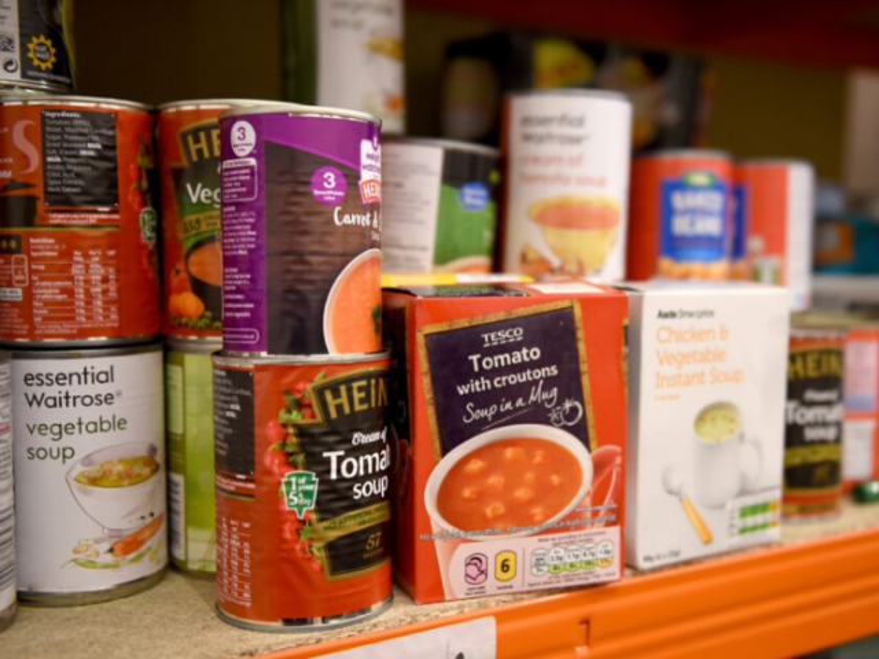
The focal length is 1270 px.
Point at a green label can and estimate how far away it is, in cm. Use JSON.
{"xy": [190, 453], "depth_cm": 58.8}
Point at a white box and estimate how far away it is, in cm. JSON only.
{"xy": [731, 413], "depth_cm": 63.5}
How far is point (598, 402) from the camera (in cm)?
57.9
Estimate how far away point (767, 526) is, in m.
0.654
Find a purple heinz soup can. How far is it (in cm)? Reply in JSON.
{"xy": [300, 229], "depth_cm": 52.1}
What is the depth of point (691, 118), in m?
0.836
